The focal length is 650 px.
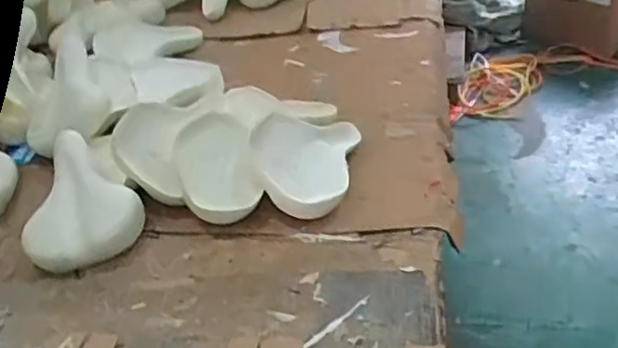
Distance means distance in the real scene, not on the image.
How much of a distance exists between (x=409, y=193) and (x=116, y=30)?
1.069 m

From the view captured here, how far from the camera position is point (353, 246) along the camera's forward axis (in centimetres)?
103.4

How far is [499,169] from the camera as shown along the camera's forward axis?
2.254 meters

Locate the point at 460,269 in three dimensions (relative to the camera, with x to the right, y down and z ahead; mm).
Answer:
(430, 271, 1839)

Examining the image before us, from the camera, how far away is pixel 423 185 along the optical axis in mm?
1136

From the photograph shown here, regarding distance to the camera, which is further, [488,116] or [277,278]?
[488,116]

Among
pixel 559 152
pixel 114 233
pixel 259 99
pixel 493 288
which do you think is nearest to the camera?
pixel 114 233

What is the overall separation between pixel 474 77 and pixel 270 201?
190.3cm

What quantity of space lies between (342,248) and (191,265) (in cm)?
24.2

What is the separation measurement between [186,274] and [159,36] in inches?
38.00

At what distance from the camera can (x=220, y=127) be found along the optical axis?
1166 mm

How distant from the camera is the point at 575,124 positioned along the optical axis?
243.0 cm

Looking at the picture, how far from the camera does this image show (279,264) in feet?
3.331

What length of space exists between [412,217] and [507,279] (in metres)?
0.883

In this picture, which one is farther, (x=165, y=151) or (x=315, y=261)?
(x=165, y=151)

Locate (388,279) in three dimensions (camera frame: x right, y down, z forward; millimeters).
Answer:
(118, 157, 962)

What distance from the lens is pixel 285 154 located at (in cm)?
108.0

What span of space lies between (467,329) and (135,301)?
1061mm

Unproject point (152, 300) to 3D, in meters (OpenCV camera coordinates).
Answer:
(-0.237, 0.190, 0.977)

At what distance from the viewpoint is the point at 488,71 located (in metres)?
2.832

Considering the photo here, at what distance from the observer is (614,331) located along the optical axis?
1756 millimetres

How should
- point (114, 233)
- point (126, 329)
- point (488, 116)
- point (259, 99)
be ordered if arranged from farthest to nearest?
point (488, 116)
point (259, 99)
point (114, 233)
point (126, 329)

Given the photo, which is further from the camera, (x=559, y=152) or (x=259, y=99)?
(x=559, y=152)
